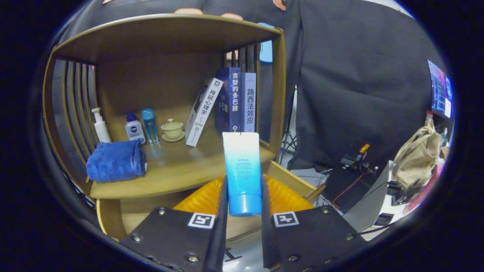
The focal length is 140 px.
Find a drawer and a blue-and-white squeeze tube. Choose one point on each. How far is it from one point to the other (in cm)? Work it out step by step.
Drawer: at (290, 178), depth ≈ 32.8 cm
Blue-and-white squeeze tube: at (242, 171), depth ≈ 13.1 cm
Gap in the image plane ≈ 15.8 cm
Depth gap = 32.8 - 13.1 = 19.7 cm
Distance = √(gap in the image plane² + depth gap²) = √(15.8² + 19.7²) = 25.3 cm
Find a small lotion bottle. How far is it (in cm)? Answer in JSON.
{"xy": [134, 128], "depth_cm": 38.8}
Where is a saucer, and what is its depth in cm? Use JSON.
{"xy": [173, 139], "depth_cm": 44.9}
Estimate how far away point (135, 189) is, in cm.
21.2
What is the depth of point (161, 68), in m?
0.442
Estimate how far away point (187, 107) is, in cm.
55.0
